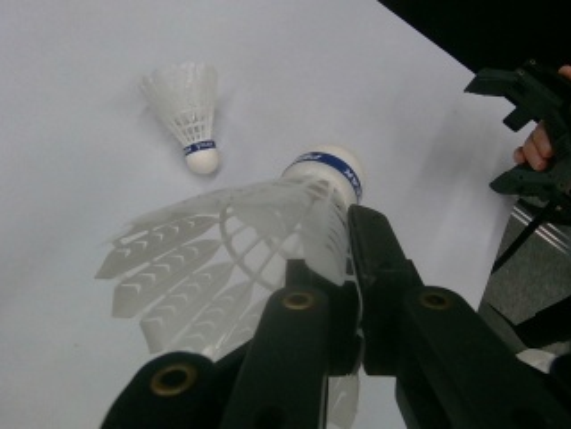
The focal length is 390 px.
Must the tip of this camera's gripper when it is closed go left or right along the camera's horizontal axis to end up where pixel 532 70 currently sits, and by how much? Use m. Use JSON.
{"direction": "right", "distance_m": 0.203}

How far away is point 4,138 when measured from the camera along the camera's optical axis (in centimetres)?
28.7

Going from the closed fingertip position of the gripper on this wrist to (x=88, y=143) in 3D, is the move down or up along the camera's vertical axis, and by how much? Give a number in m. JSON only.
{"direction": "up", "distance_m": 0.061}

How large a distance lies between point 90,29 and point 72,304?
235mm

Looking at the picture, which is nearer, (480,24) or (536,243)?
(480,24)

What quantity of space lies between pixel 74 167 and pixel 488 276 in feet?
1.234

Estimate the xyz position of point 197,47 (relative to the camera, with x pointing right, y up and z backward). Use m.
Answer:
(-0.083, 0.157, -0.369)

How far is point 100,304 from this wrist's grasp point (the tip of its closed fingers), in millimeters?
212

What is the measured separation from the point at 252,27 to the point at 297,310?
393 mm

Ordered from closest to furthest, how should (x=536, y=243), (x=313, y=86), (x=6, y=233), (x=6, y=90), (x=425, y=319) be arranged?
(x=425, y=319) → (x=6, y=233) → (x=6, y=90) → (x=313, y=86) → (x=536, y=243)

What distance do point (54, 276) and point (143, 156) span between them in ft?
0.354

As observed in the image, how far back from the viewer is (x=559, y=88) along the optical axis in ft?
1.063

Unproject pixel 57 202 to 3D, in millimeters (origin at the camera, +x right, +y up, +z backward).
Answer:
(-160, 8, -281)

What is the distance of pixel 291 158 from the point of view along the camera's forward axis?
1.164ft

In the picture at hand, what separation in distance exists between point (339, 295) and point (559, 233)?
1811mm

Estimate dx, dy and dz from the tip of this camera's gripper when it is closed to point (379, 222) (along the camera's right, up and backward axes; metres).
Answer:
(0.011, 0.005, 0.002)

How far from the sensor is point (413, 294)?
2.83 inches

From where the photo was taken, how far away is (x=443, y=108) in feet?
1.448

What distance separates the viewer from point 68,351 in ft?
0.819

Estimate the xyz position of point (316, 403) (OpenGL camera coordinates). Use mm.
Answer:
(4, -24, -50)

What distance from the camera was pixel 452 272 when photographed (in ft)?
1.178

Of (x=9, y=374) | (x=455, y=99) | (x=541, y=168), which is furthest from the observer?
(x=455, y=99)

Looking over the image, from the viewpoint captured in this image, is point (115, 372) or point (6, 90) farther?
point (6, 90)

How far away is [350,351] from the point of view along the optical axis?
81 millimetres

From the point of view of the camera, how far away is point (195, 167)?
1.006 feet

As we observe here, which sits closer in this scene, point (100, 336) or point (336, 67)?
point (100, 336)

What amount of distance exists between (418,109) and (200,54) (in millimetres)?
239
